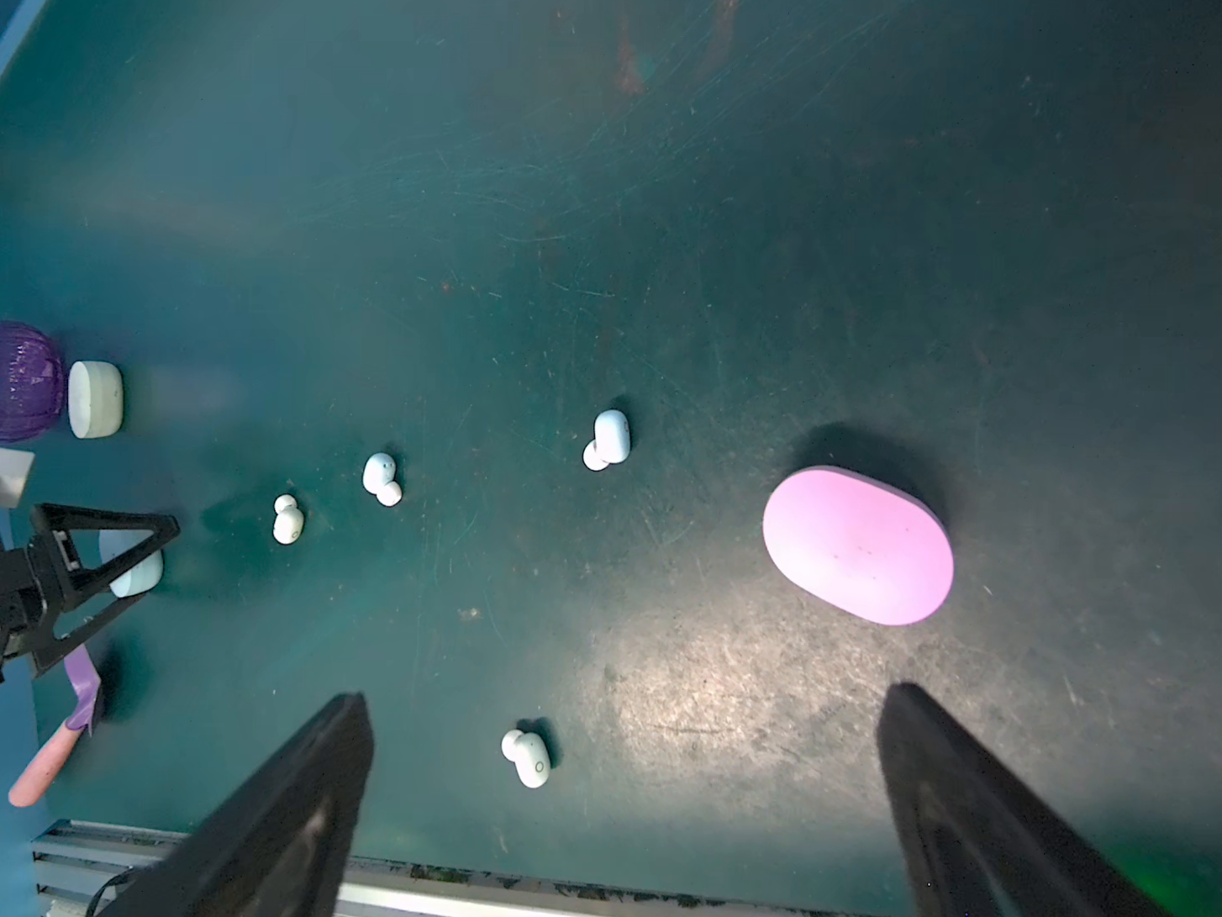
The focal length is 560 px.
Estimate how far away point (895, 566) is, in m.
0.177
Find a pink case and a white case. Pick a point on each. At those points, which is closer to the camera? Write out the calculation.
Pink case: pixel (856, 545), depth ≈ 18.2 cm
White case: pixel (96, 398), depth ≈ 45.9 cm
Comparison: 18.2 < 45.9
Answer: pink case
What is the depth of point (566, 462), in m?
0.267
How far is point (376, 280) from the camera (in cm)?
32.7
